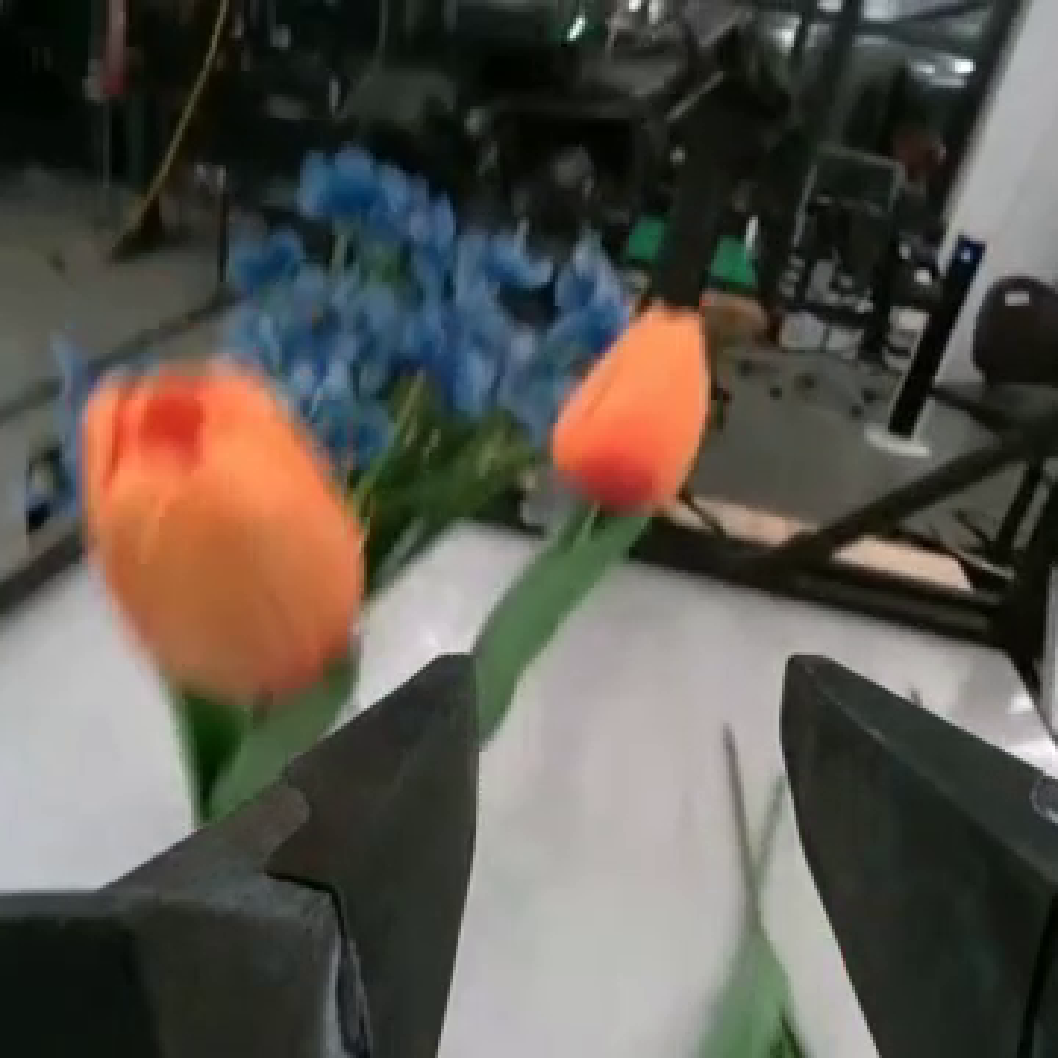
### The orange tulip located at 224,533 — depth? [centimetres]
10.8

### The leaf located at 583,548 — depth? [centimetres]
22.8

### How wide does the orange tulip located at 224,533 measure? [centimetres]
2.9

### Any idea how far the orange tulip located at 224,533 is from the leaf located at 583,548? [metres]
0.129

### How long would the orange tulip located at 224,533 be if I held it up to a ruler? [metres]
0.044

